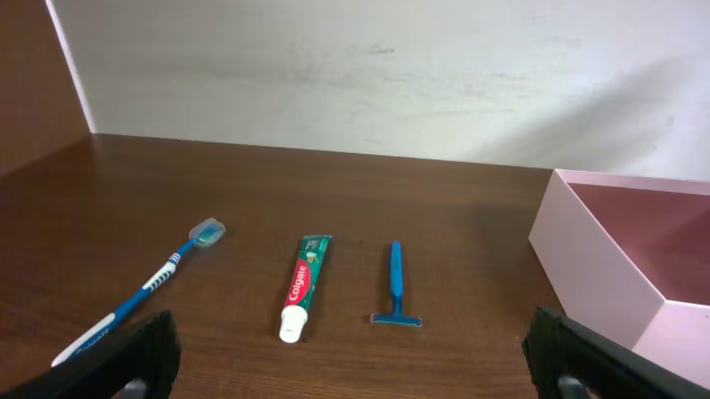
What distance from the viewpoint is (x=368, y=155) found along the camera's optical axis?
2.039 ft

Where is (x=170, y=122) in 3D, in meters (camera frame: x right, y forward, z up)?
(-0.330, 0.635, 0.139)

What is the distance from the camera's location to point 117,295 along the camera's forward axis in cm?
32.1

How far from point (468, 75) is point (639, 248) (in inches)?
12.64

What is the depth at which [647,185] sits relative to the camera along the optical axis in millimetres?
374

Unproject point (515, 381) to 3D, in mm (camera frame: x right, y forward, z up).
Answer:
(119, 268, -136)

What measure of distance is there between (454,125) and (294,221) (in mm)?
316

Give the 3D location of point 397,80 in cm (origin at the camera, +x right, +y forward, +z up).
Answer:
(6.5, 56.1, 18.7)

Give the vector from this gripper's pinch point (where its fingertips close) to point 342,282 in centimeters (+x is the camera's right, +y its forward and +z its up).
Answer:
(-1.3, 25.6, -4.6)

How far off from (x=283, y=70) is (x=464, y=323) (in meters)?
0.455

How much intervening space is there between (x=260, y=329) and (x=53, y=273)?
8.56 inches

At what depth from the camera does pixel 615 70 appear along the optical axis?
52.2cm

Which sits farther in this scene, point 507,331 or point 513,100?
point 513,100

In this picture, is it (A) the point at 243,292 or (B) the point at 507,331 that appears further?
(A) the point at 243,292

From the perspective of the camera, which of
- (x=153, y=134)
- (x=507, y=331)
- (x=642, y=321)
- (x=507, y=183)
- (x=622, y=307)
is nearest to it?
(x=642, y=321)

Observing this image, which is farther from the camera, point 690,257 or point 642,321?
point 690,257

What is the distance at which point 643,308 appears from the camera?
0.764 feet

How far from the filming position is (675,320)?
0.735ft

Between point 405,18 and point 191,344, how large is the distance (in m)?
0.485

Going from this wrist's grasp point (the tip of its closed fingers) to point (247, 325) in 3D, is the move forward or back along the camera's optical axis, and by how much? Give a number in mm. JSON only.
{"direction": "forward", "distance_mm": 205}

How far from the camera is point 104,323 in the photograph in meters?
0.281

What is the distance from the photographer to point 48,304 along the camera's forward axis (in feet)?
1.012

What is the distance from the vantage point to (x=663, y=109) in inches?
21.38

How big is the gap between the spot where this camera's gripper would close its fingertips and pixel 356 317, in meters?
0.229

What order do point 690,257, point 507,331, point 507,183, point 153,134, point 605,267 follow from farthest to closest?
point 153,134 > point 507,183 > point 690,257 > point 507,331 > point 605,267

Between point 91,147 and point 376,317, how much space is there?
0.578m

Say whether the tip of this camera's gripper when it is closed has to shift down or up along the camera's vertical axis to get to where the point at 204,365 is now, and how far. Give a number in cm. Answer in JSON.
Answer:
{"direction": "down", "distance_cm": 8.9}
